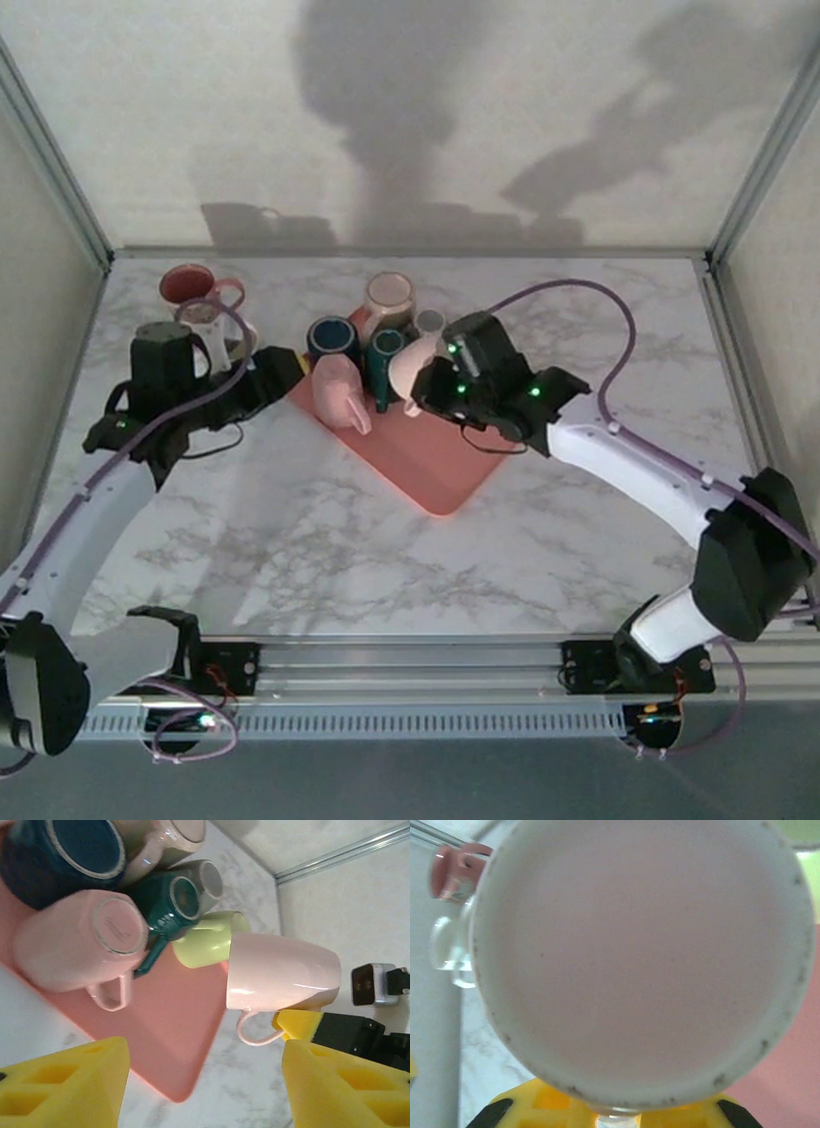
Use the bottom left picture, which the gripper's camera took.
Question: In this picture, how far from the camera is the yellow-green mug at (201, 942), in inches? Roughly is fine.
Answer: 14

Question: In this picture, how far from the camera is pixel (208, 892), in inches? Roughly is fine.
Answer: 12

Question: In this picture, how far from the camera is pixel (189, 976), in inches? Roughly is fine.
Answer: 17

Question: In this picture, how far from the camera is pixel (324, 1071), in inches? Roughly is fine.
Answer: 3

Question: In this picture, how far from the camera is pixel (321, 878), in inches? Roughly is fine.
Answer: 32

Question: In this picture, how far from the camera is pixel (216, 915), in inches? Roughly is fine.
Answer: 14

